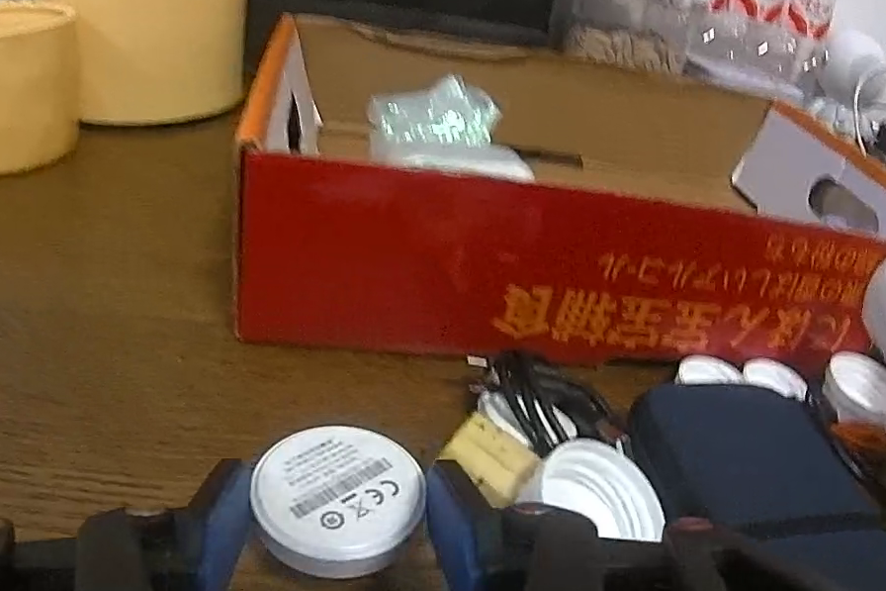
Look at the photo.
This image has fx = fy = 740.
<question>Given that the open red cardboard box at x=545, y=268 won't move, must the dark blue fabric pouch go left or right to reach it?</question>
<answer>left</answer>
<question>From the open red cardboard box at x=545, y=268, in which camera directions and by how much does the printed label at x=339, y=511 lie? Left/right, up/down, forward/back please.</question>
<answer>left 67 mm, down 51 mm, back 94 mm</answer>
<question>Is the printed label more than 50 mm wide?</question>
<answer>no</answer>
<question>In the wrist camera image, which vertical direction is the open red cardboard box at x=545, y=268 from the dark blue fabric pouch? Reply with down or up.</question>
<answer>up</answer>
